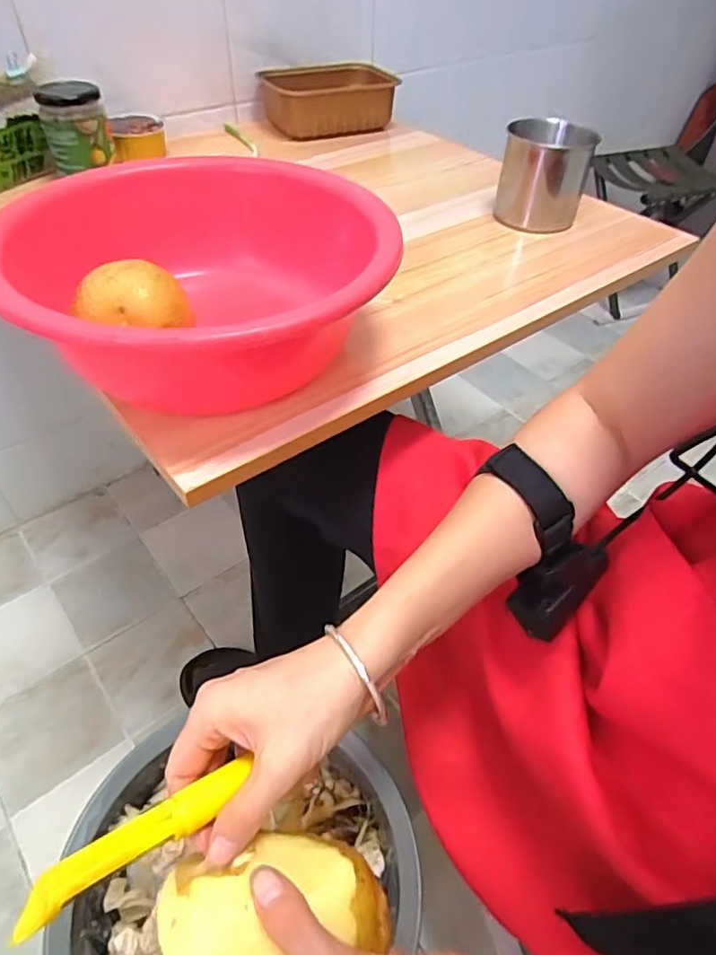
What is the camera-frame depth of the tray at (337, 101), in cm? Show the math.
Opposite edges: (258, 95), (401, 83)
Actual size across the view ~ 19.7 cm
Size in pixels = sqrt((401 - 258)**2 + (95 - 83)**2) = 144 px
Focal length ~ 580 px
Distance from the camera = focal length * actual size / size in pixels = 580 * 19.7 / 144 = 79.3 cm
